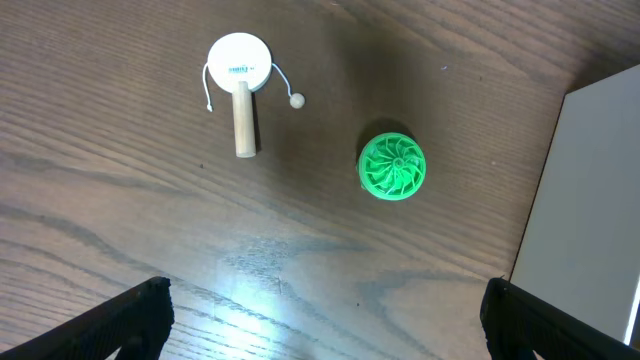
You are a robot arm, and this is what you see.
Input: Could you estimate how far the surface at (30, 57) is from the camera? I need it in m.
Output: Around 0.257 metres.
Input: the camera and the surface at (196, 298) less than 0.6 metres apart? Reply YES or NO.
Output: YES
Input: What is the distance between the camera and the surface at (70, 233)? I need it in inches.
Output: Looks like 9.8 inches.
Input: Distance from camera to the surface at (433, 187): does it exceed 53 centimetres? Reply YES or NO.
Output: NO
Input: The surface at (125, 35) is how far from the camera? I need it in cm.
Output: 26.4 centimetres from the camera.
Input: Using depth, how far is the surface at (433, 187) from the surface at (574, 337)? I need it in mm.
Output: Straight line: 216 millimetres.
